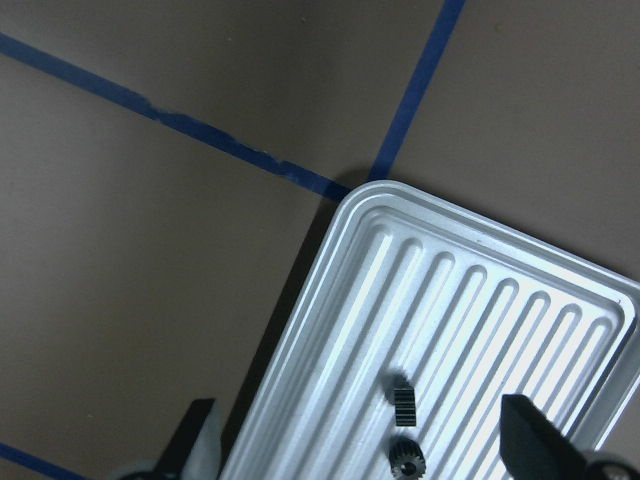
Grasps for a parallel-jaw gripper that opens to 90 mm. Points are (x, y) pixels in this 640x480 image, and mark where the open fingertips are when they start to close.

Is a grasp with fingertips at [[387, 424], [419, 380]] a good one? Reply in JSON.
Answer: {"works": false, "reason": "slips"}

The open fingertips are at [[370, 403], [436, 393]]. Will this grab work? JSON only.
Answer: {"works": true}

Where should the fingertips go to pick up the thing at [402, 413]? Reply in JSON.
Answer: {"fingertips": [[374, 401], [431, 401]]}

